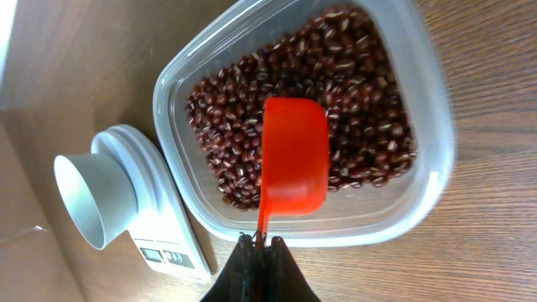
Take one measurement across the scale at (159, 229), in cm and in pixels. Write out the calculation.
Physical span ~ 22.0 cm
Edge pixels: (113, 126), (184, 277)
Apparent span = sqrt((184 - 113)**2 + (277 - 126)**2) = 167 px
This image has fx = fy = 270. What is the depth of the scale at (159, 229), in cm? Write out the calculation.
Distance = focal length * physical span / apparent span = 270 * 22.0 / 167 = 35.6 cm
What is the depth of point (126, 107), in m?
0.359
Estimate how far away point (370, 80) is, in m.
0.131
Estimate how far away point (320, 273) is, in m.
0.237
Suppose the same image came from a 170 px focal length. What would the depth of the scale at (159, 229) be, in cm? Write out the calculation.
Distance = focal length * physical span / apparent span = 170 * 22.0 / 167 = 22.4 cm
